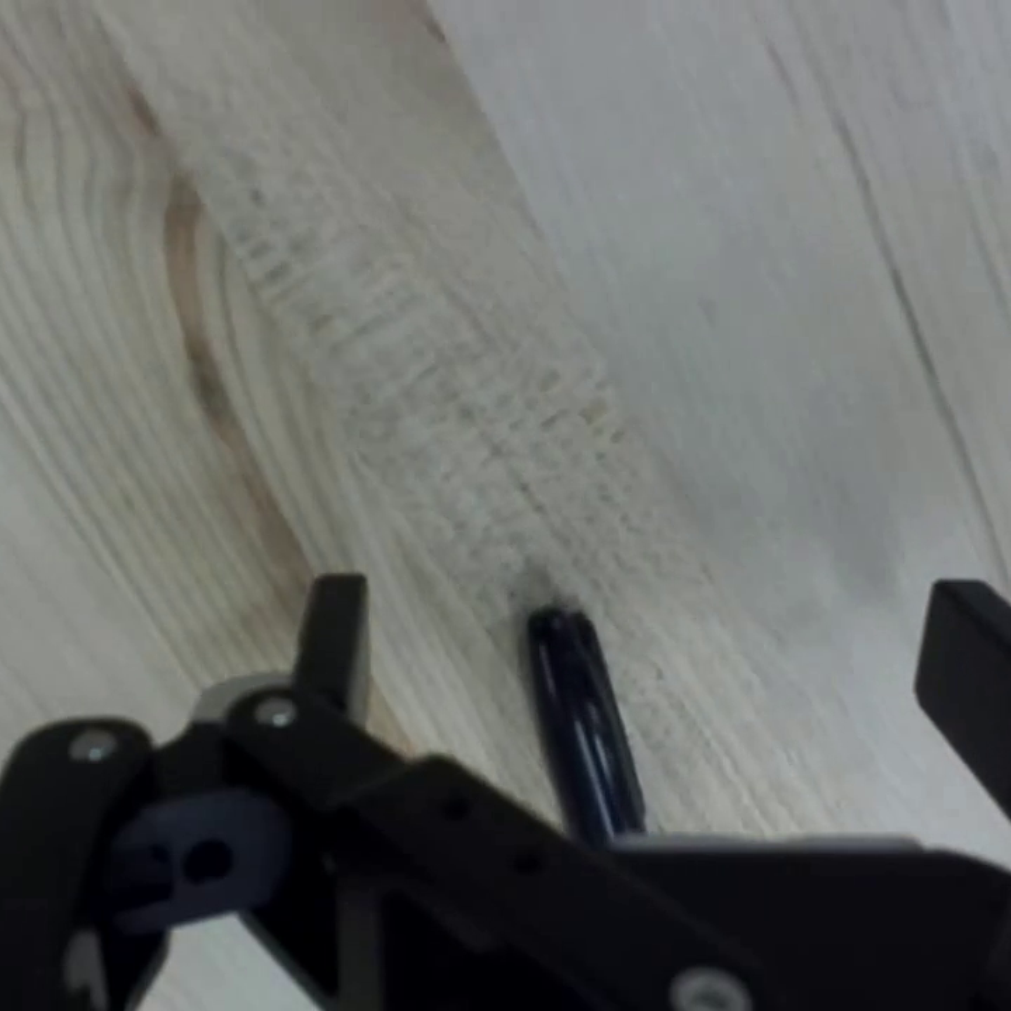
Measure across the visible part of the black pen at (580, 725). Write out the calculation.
Real span ≈ 1.3 cm
Edges: (542, 736), (619, 715)
Span in pixels = √((619 − 542)² + (736 − 715)²) = 80 px
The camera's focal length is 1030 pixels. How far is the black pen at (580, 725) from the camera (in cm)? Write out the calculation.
Distance = focal length × real span / span in pixels = 1030 × 1.3 / 80 = 16.7 cm
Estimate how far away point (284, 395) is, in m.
0.16
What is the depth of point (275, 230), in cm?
15.3
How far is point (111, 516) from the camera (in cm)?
16.0
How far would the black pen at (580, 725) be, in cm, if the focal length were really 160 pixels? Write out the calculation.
Distance = focal length × real span / span in pixels = 160 × 1.3 / 80 = 2.6 cm
